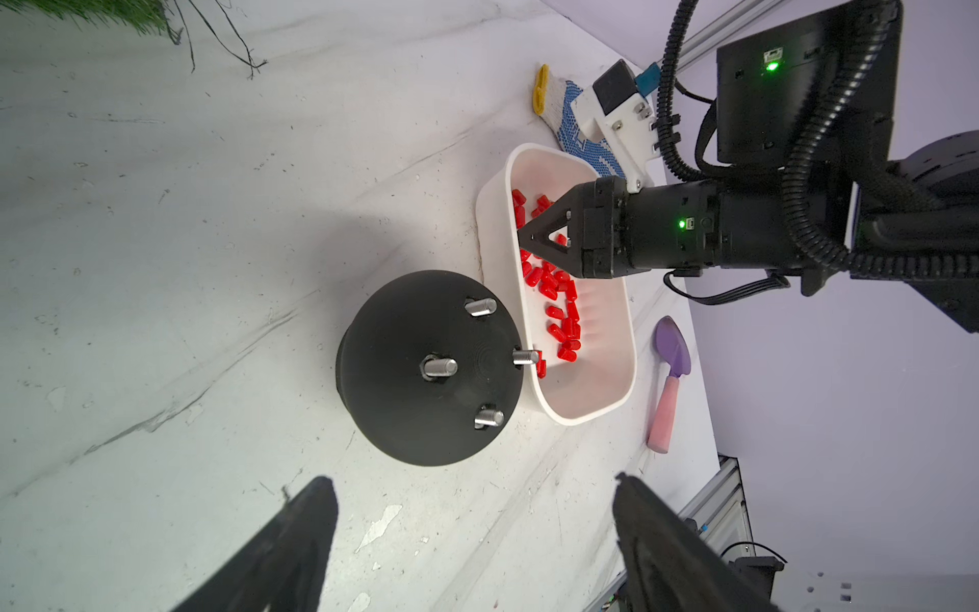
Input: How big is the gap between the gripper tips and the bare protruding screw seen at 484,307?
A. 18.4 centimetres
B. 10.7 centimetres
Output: B
